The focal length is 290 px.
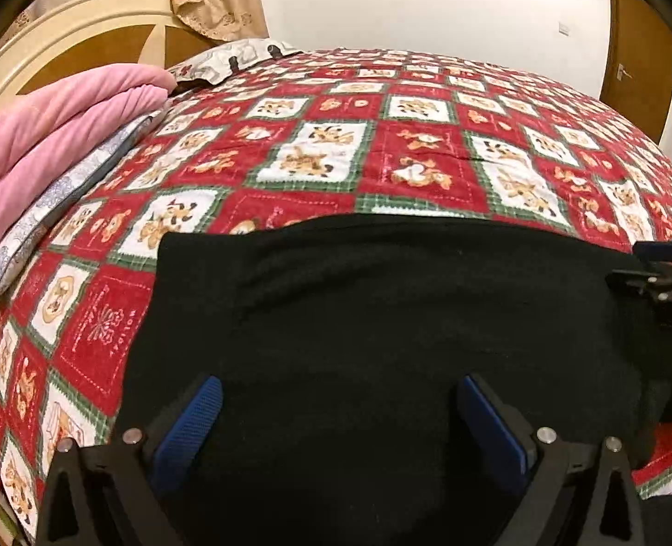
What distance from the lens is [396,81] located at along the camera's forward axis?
428 millimetres

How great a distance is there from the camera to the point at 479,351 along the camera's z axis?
0.367ft

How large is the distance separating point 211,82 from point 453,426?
83.2 centimetres

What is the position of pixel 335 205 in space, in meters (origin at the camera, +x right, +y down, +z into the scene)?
(0.000, -0.045, 0.187)

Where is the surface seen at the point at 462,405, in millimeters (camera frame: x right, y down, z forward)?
(50, 52, 94)

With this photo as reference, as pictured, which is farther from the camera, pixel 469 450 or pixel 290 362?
pixel 290 362

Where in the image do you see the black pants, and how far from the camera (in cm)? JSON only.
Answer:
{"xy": [369, 330], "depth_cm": 12.4}

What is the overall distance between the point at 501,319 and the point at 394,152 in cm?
17.4

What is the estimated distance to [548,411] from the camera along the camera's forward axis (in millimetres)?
87

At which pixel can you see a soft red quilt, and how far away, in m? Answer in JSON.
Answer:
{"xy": [411, 155], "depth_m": 0.230}

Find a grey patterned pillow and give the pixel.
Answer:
(45, 210)

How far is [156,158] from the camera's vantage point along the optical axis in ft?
0.99

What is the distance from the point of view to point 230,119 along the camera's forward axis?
342 millimetres

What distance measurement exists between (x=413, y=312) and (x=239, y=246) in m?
0.10

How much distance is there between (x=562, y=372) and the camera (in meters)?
0.10

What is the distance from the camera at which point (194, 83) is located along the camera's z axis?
586 mm

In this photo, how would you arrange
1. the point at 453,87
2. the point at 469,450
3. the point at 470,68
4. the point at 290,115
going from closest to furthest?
the point at 469,450
the point at 290,115
the point at 453,87
the point at 470,68

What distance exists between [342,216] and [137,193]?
0.780ft

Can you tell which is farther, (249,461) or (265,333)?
(265,333)

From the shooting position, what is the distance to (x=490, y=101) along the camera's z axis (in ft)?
1.19
